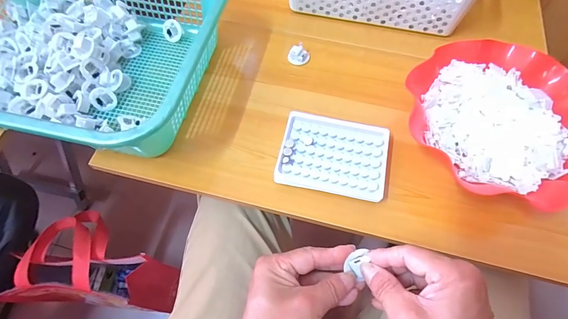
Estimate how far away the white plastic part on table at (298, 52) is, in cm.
48.5
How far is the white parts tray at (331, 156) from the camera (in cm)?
40.4
